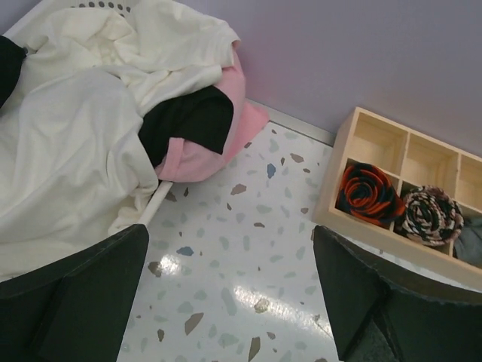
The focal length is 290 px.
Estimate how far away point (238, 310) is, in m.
0.336
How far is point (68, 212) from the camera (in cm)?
26.1
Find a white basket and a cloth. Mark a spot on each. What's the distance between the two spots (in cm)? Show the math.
White basket: pixel (20, 32), depth ≈ 32.5 cm
Cloth: pixel (432, 222), depth ≈ 34.4 cm
Offset across the image ≈ 51.9 cm
Depth offset = 34.4 - 32.5 = 1.9 cm
Distance = √(offset across the image² + depth offset²) = √(51.9² + 1.9²) = 51.9 cm
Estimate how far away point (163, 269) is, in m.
0.340
